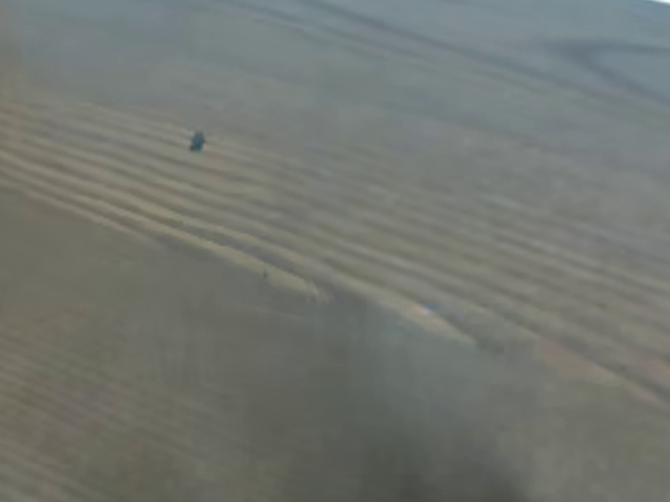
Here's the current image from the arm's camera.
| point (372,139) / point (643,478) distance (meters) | 0.209 |
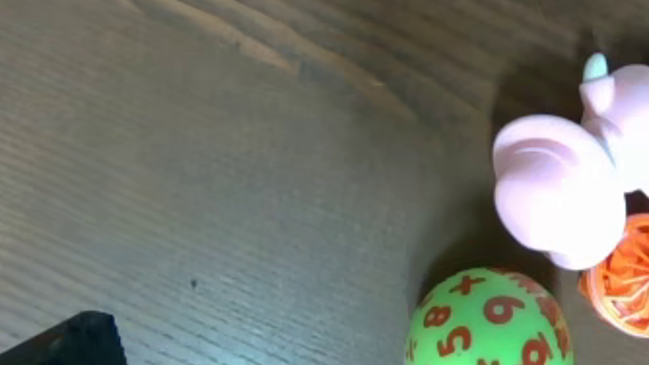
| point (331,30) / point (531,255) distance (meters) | 0.140 |
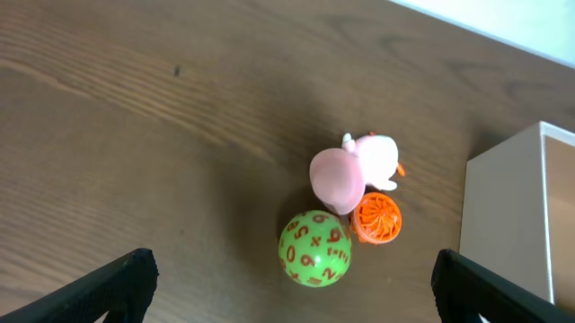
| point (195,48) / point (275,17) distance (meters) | 0.128 |
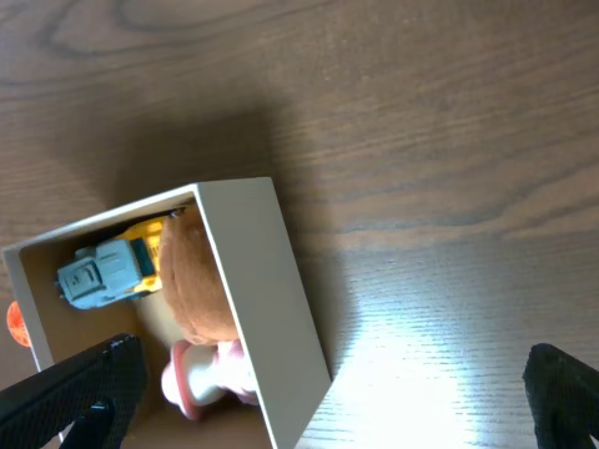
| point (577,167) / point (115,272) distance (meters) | 0.344 |
